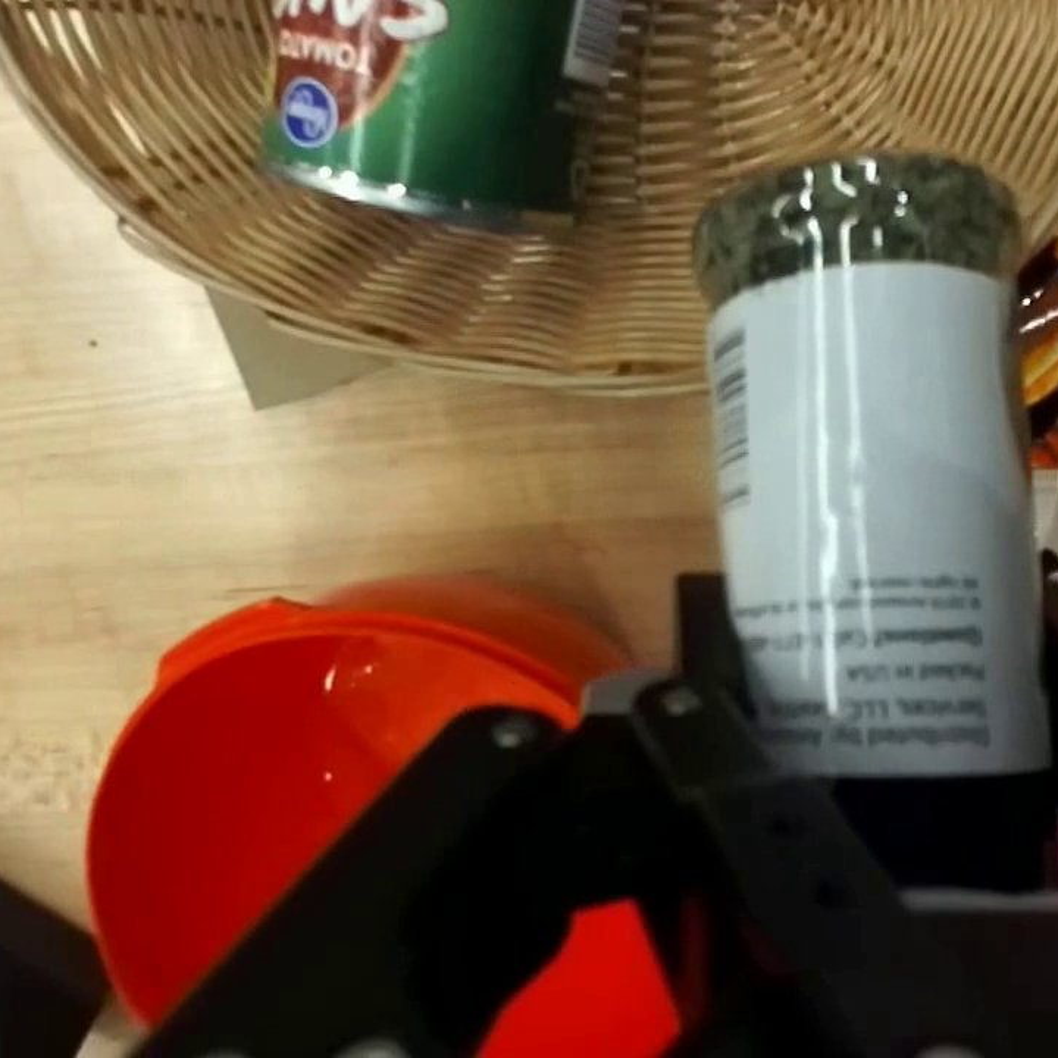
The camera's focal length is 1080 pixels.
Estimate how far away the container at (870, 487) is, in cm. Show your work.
Real size ≈ 4.0 cm
Edge pixels: (720, 534), (1031, 518)
Size in the image = √((1031 - 720)² + (534 - 518)²) = 311 px
Depth = focal length × real size / size in the image = 1080 × 4.0 / 311 = 13.9 cm
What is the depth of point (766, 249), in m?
0.140
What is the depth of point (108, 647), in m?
0.315
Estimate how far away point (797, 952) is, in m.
0.079
